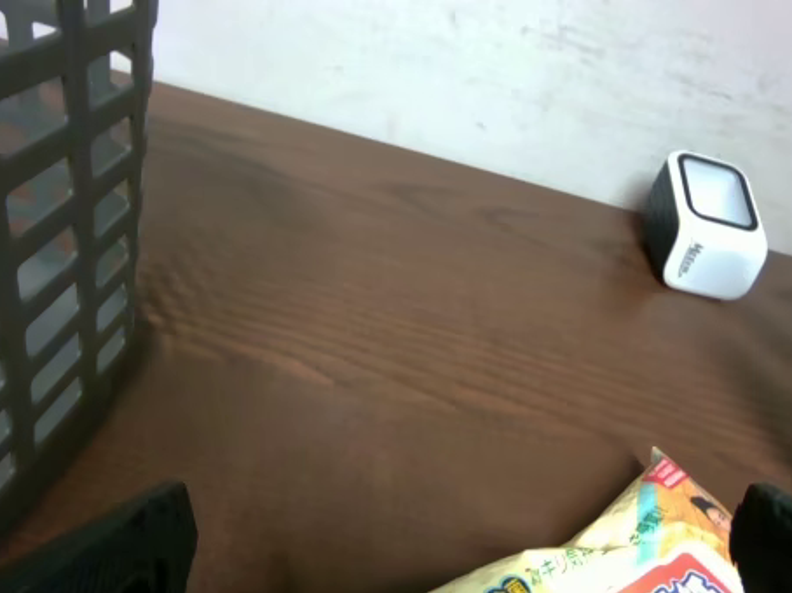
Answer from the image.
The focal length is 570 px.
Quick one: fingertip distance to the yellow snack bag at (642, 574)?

0.162 metres

